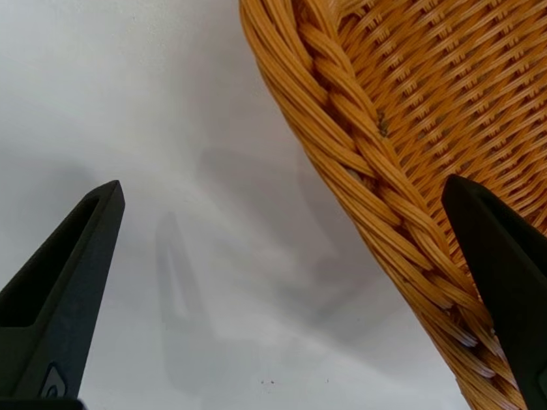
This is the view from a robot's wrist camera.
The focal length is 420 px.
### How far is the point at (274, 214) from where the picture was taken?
6.9in

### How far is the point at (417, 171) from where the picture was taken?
6.9in

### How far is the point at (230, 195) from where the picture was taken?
6.6in

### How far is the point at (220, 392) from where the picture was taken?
7.2in

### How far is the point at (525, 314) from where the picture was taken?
3.4in

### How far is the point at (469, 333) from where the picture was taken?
4.2in

